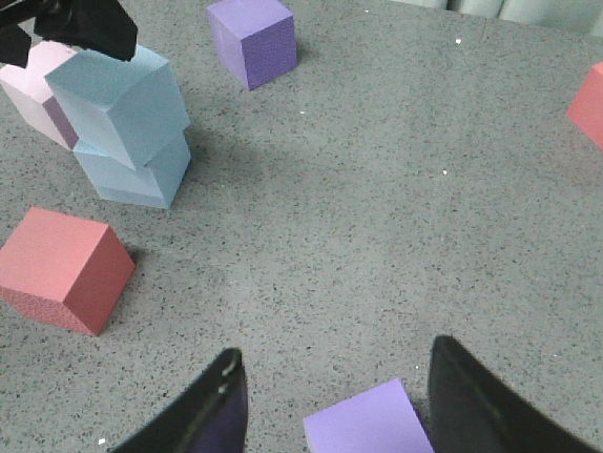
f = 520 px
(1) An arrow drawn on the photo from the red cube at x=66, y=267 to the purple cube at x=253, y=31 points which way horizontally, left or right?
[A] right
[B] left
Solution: A
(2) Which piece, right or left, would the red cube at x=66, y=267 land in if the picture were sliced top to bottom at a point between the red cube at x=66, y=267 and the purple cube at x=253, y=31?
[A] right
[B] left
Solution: B
